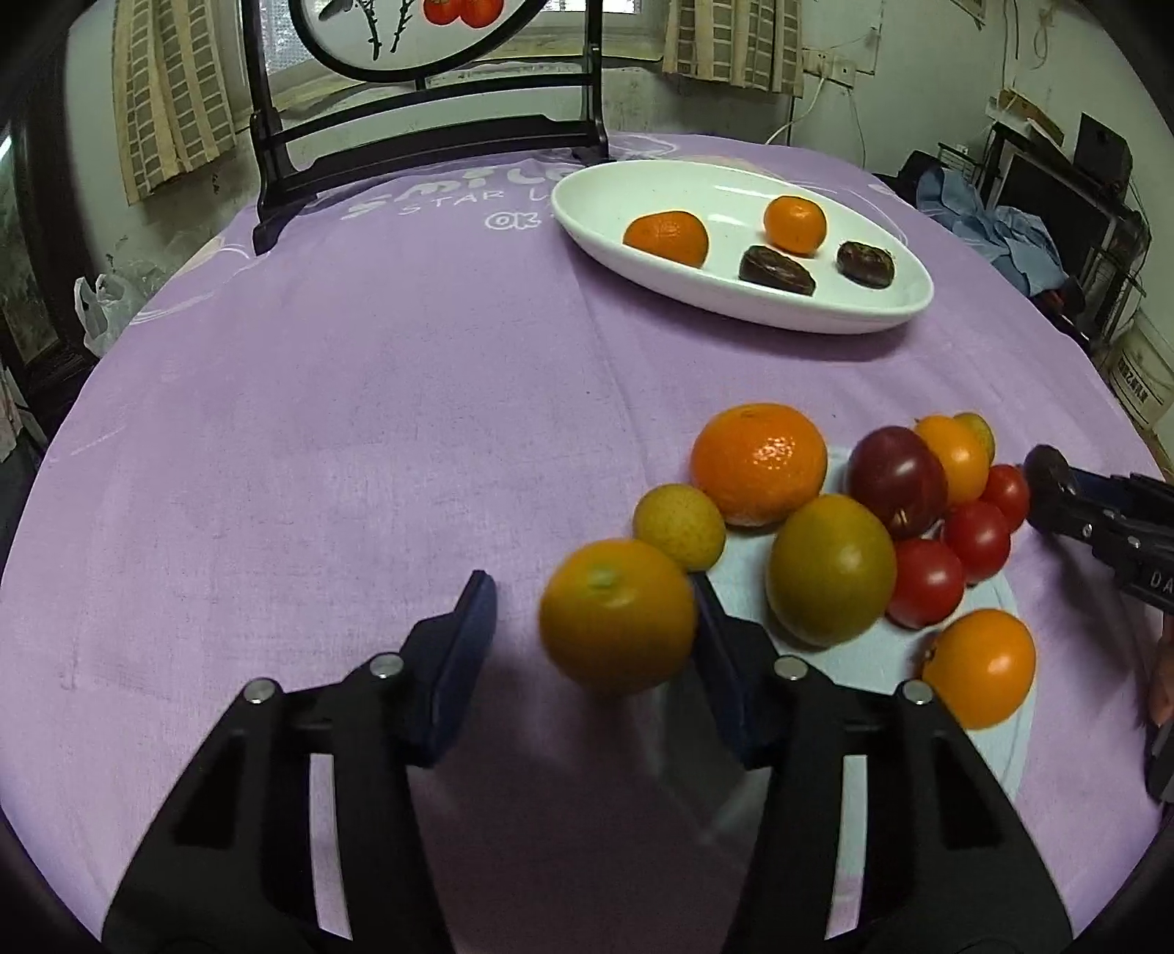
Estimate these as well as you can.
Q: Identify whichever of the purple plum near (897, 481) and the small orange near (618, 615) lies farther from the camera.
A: the purple plum
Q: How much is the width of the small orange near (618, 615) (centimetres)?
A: 3.4 cm
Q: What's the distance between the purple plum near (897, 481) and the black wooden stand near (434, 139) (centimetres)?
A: 47.5 cm
